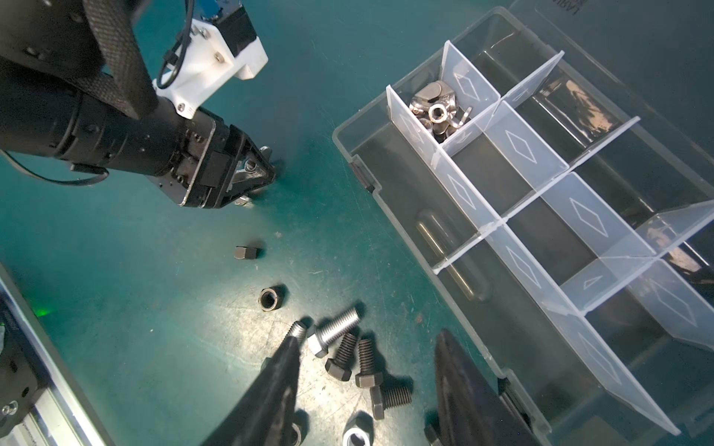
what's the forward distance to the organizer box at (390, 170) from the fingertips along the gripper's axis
197 mm

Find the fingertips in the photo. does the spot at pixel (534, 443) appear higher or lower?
lower

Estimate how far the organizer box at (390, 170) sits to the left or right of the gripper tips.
35 mm right

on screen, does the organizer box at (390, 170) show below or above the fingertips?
above

